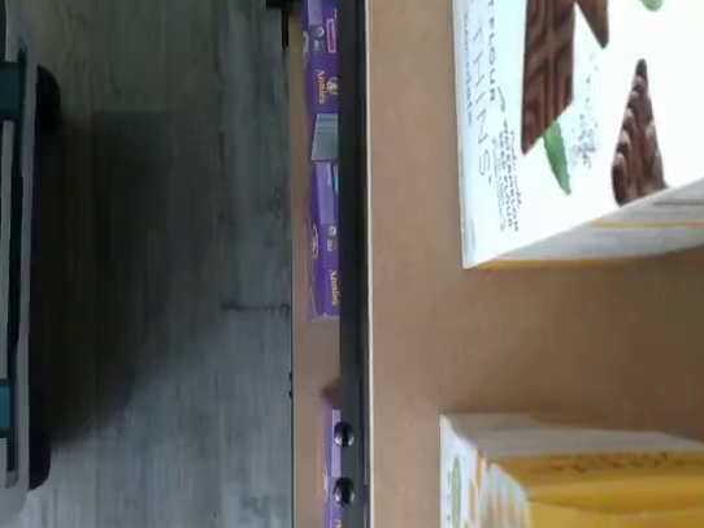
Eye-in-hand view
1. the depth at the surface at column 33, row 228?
~71.5cm
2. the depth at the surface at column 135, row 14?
~98.8cm
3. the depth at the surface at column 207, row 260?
~96.3cm
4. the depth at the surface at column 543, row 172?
~17.2cm
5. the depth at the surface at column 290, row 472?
~94.3cm
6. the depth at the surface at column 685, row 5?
~11.2cm
